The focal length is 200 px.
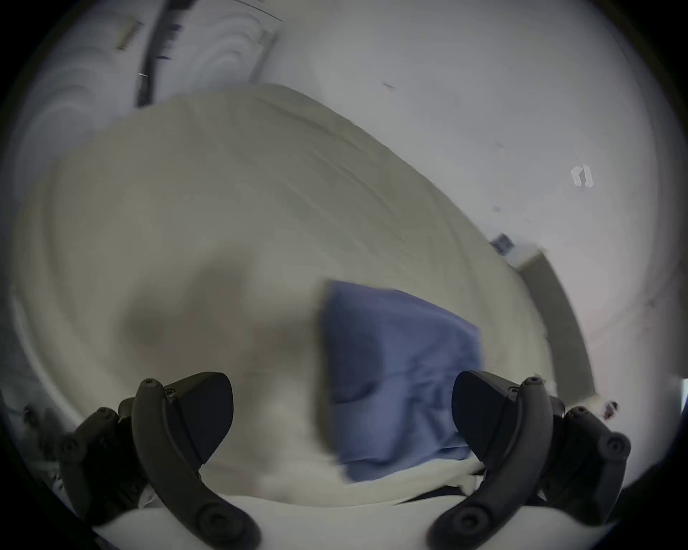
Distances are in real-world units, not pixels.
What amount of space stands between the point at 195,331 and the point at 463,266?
1.878 feet

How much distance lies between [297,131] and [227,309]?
534 mm

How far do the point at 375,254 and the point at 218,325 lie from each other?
23.7 cm

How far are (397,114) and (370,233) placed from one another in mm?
899

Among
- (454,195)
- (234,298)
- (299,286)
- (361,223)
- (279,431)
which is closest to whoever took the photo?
(279,431)

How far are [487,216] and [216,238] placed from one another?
4.664 feet

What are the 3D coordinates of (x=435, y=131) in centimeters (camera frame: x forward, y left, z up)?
(81.2, -47.0, 74.8)

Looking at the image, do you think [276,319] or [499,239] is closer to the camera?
[276,319]

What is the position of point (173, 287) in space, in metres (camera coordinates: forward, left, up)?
(0.149, 0.162, -0.011)

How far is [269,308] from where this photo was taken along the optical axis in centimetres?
19.0

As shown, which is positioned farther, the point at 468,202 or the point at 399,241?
the point at 468,202

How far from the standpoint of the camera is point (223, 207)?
0.221m

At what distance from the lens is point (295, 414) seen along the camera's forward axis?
15.0 centimetres

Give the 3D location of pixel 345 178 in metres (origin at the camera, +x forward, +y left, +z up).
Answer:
(0.415, -0.002, 0.213)

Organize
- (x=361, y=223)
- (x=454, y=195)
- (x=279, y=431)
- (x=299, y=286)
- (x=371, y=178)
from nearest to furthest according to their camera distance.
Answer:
1. (x=279, y=431)
2. (x=299, y=286)
3. (x=361, y=223)
4. (x=371, y=178)
5. (x=454, y=195)

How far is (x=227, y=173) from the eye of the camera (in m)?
0.255

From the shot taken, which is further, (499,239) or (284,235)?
(499,239)

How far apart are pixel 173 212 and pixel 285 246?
152 millimetres

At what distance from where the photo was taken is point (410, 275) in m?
0.330

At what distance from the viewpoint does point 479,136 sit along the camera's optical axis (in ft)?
2.469

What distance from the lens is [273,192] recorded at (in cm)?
28.1

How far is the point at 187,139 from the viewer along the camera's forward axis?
0.251 metres

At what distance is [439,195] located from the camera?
0.851m
